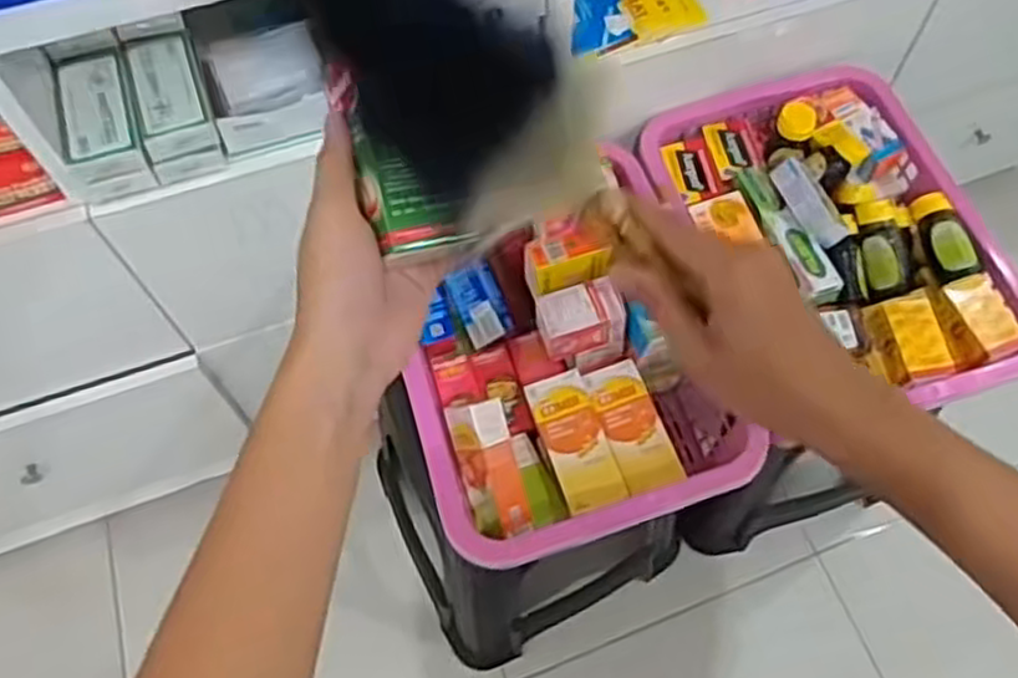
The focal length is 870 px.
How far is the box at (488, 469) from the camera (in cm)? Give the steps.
Opposite edges: (473, 403), (508, 538)
Real span ~ 13.5 cm
Apparent span = sqrt((508 - 473)**2 + (538 - 403)**2) = 139 px
Distance from the camera = focal length * real span / apparent span = 870 * 13.5 / 139 = 84.5 cm
